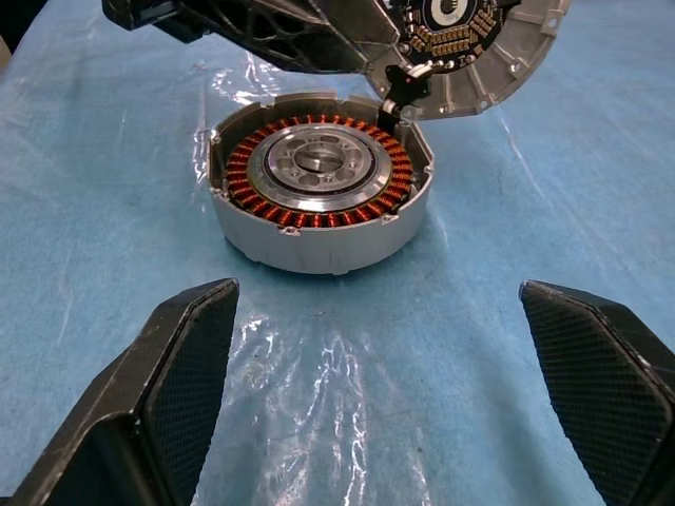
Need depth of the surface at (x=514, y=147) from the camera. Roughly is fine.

23 centimetres.

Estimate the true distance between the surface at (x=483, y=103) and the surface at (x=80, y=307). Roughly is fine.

17 centimetres.

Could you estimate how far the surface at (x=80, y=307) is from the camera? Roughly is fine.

15 centimetres.

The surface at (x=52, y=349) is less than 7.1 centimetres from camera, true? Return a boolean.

False

